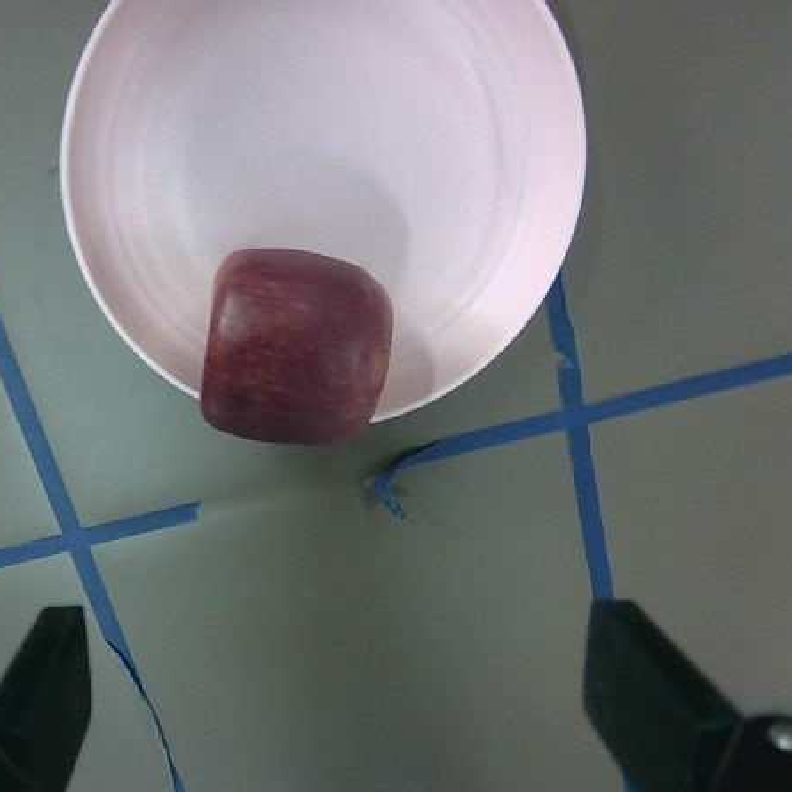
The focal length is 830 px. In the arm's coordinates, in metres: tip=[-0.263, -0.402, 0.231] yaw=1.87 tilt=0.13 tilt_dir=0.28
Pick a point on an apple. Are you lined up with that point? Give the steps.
Apple: pixel (299, 345)
Going straight down, the gripper lands at: (316, 397)
Offset right in the image ≈ -0.007 m
Offset up in the image ≈ 0.019 m
Image right, in the arm's axes = (cos(yaw), sin(yaw)) = (cos(1.87), sin(1.87)) = (-0.295, 0.956)
Image up, in the arm's axes = (-sin(yaw), cos(yaw)) = (-0.956, -0.295)
Move = offset right × image right + offset up × image up = -0.007 × (-0.295, 0.956) + 0.019 × (-0.956, -0.295) = (-0.016, -0.012) m
Goal = tip + move = (-0.263, -0.402) + (-0.016, -0.012) = (-0.279, -0.414) m
Distance to move = √((-0.016)² + (-0.012)²) = 0.02000 m
Lined up (within 0.02 m)? 0.02000 ≥ 0.02, so no
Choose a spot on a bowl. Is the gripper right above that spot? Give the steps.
Bowl: pixel (400, 141)
Going straight down, the gripper lands at: (316, 397)
Offset right in the image ≈ 0.036 m
Offset up in the image ≈ 0.085 m
Image right, in the arm's axes = (cos(yaw), sin(yaw)) = (cos(1.87), sin(1.87)) = (-0.295, 0.956)
Image up, in the arm's axes = (-sin(yaw), cos(yaw)) = (-0.956, -0.295)
Move = offset right × image right + offset up × image up = 0.036 × (-0.295, 0.956) + 0.085 × (-0.956, -0.295) = (-0.092, 0.009) m
Goal = tip + move = (-0.263, -0.402) + (-0.092, 0.009) = (-0.355, -0.393) m
Distance to move = √((-0.092)² + 0.009²) = 0.092 m
Lined up (within 0.02 m)? 0.092 ≥ 0.02, so no
